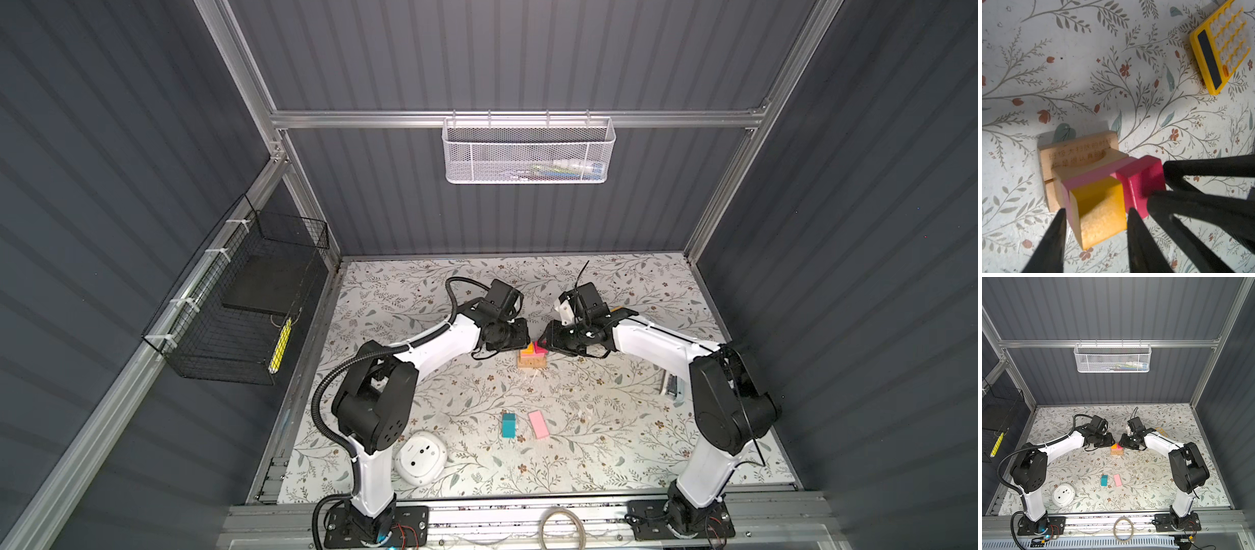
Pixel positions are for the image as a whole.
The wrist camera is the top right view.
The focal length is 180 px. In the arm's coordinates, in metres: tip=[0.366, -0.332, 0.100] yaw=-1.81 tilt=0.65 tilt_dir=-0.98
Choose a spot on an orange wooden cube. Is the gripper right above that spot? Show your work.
Orange wooden cube: at (1097, 214)
Going straight down, the gripper lands at: (1087, 212)
Offset right in the image ≈ 0.007 m
Offset up in the image ≈ -0.003 m
Image right, in the arm's axes = (cos(yaw), sin(yaw)) = (cos(-1.81), sin(-1.81)) = (-0.237, -0.972)
Image up, in the arm's axes = (-sin(yaw), cos(yaw)) = (0.972, -0.237)
Move = offset right × image right + offset up × image up = 0.007 × (-0.237, -0.972) + (-0.003) × (0.972, -0.237) = (-0.005, -0.006) m
New position = tip + move = (0.366, -0.332) + (-0.005, -0.006) = (0.361, -0.338) m
Length of the move = √((-0.005)² + (-0.006)²) = 0.008 m
Lined up (within 0.02 m)? 0.008 < 0.02, so yes
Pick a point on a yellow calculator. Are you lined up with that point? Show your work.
Yellow calculator: at (1219, 44)
Going straight down, the gripper lands at: (1087, 212)
Offset right in the image ≈ 0.218 m
Offset up in the image ≈ 0.137 m
Image right, in the arm's axes = (cos(yaw), sin(yaw)) = (cos(-1.81), sin(-1.81)) = (-0.237, -0.972)
Image up, in the arm's axes = (-sin(yaw), cos(yaw)) = (0.972, -0.237)
Move = offset right × image right + offset up × image up = 0.218 × (-0.237, -0.972) + 0.137 × (0.972, -0.237) = (0.081, -0.244) m
New position = tip + move = (0.366, -0.332) + (0.081, -0.244) = (0.447, -0.576) m
Length of the move = √(0.081² + (-0.244)²) = 0.257 m
Lined up (within 0.02 m)? 0.257 ≥ 0.02, so no
